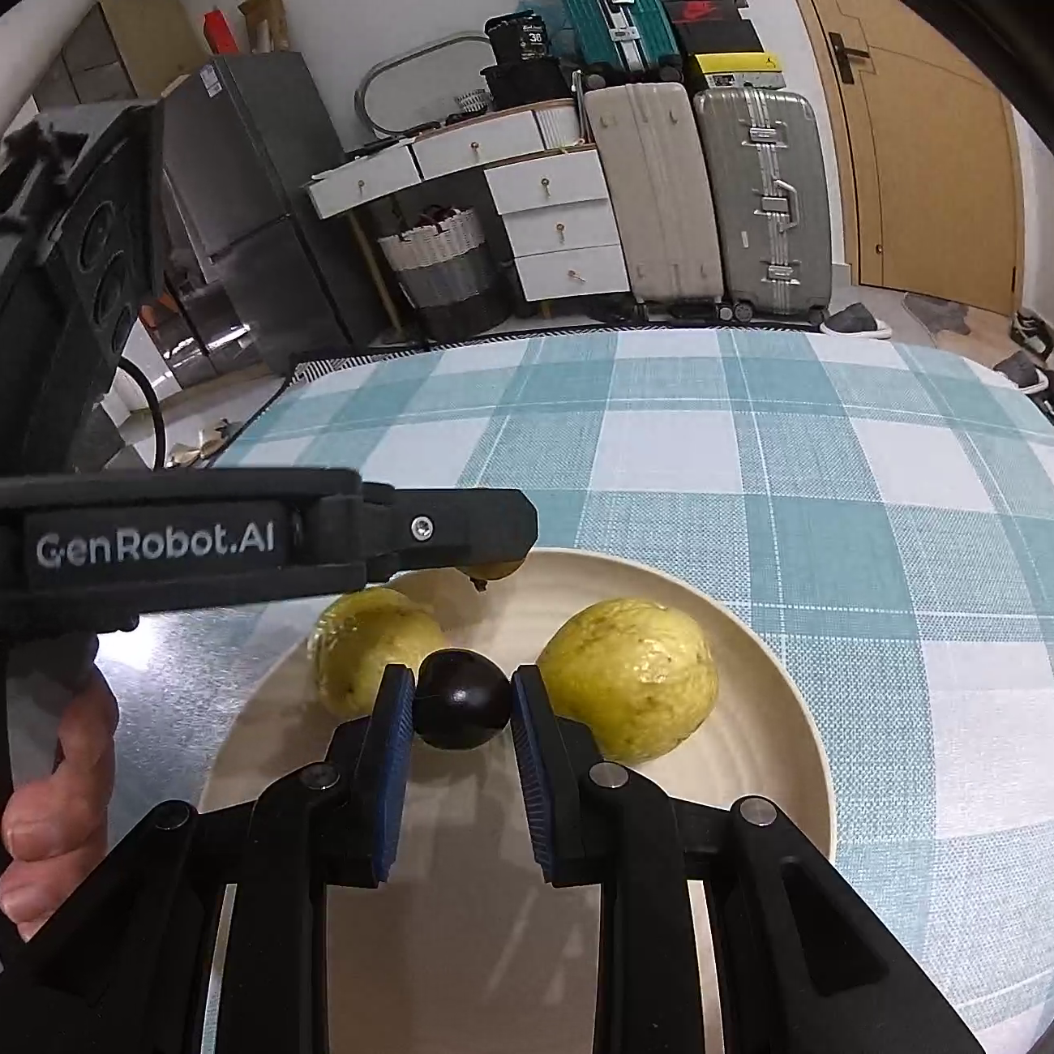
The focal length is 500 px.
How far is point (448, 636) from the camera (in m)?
0.187
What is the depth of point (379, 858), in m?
0.063
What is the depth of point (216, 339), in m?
2.214
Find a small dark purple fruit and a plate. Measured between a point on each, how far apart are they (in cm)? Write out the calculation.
Small dark purple fruit: pixel (461, 693), depth ≈ 11.4 cm
Plate: pixel (466, 957), depth ≈ 11.2 cm
Difference across the image ≈ 8.5 cm
Depth difference = 11.4 − 11.2 = 0.2 cm
Distance = √(difference across the image² + depth difference²) = √(8.5² + 0.2²) = 8.5 cm
